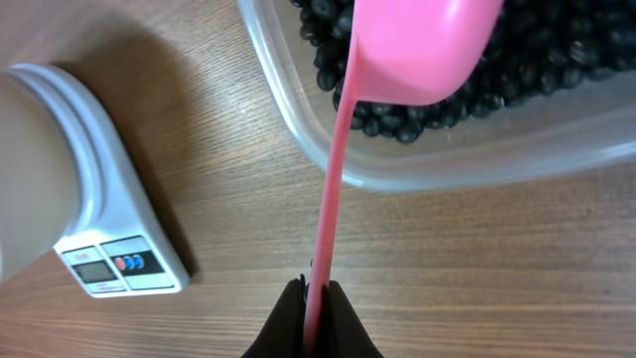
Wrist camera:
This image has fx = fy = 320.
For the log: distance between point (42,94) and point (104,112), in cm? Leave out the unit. 3.9
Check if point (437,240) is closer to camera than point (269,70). no
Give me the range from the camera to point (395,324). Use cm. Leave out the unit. 21.9
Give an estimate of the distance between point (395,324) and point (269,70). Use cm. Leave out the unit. 18.7
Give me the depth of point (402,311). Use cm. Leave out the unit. 21.3
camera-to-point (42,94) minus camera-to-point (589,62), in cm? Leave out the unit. 11.8
